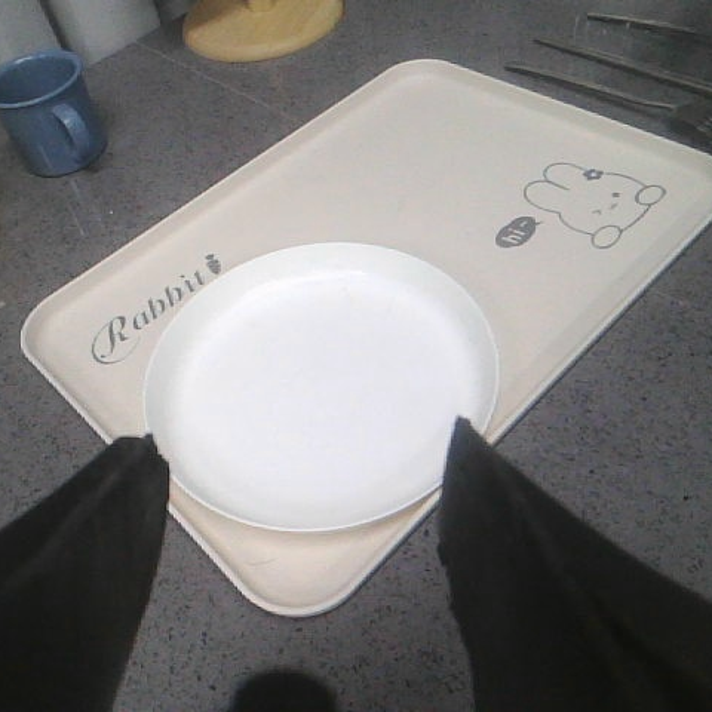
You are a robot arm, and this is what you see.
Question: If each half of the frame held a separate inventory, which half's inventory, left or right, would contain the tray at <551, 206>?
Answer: Right

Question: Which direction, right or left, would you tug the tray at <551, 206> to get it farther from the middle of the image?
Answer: Right

